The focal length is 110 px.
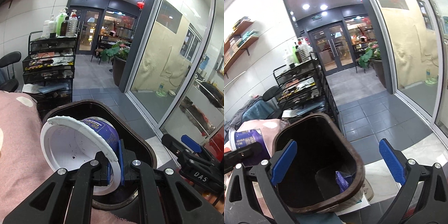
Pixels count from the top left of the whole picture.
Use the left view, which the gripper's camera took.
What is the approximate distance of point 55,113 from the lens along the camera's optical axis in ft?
0.889

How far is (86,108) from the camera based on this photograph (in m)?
0.348

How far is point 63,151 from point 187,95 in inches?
42.91

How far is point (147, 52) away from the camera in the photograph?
1.273 meters

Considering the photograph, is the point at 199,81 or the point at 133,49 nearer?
the point at 199,81

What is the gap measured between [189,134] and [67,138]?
1125mm

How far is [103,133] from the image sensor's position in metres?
0.091

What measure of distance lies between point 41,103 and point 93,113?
1.494ft

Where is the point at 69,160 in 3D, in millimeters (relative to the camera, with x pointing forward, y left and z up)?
(118, 55, -62)

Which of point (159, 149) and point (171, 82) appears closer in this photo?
point (159, 149)

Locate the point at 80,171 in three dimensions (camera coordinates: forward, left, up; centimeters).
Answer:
(6.7, 2.4, -4.3)

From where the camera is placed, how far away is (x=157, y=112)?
1419mm

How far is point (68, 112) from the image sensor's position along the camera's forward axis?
30.6 centimetres

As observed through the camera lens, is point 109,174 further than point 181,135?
No

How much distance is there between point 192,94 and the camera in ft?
2.588

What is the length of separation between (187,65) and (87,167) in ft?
8.670

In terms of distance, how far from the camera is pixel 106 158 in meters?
0.082
